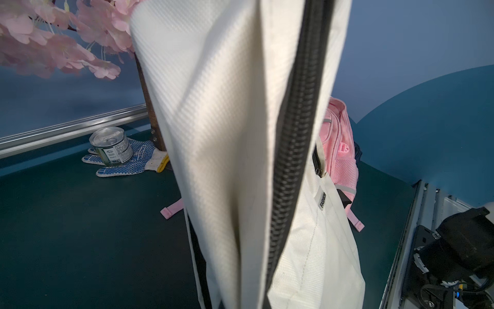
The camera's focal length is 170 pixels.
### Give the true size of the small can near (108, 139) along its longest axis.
9.4 centimetres

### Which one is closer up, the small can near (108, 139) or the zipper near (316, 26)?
the zipper

